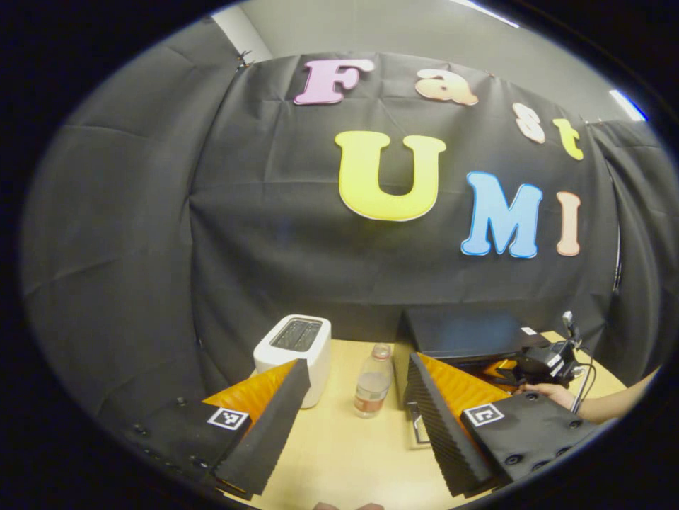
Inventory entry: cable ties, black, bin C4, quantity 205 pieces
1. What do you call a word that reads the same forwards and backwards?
It is called a palindrome.
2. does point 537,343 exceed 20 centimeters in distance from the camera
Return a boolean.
True
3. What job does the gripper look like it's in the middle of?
It seems to be reaching toward the clear bottle on the table, perhaps to pick it up.
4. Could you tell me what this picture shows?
A fisheye view shows a two-fingered gripper over a light wooden table with a bottle, a white appliance and a dark box, in front of a black curtain decorated with colorful letters.
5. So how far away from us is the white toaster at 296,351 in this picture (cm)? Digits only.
40.8
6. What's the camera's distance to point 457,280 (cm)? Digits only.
67.9
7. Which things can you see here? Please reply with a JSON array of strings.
["gripper fingers", "clear bottle", "white appliance", "dark box", "wooden table", "black curtain", "colorful letters", "square black-and-white markers", "person's hand"]
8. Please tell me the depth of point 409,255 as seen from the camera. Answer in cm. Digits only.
67.4
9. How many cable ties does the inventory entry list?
The entry lists 205 pieces.
